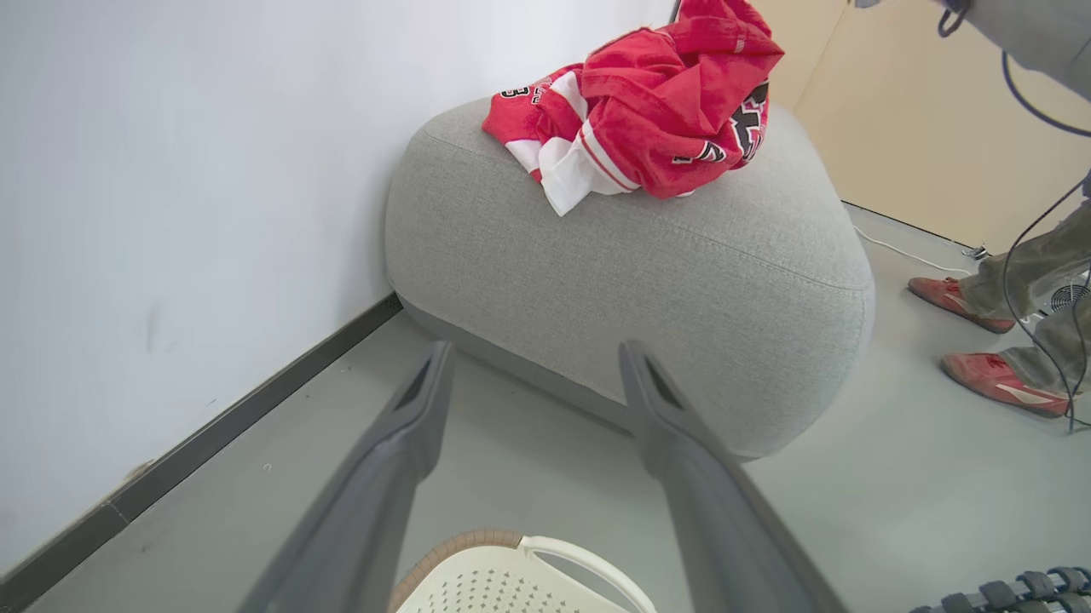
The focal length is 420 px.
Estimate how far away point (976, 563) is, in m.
0.523
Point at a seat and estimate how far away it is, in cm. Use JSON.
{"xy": [649, 281], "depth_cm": 40.6}
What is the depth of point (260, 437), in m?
0.466
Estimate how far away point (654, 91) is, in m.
0.338
